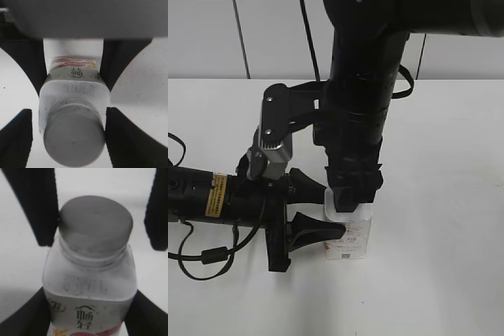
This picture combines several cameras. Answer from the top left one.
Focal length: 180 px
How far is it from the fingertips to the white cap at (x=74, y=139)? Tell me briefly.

The distance separating the white cap at (x=74, y=139) from the fingertips is 11 millimeters.

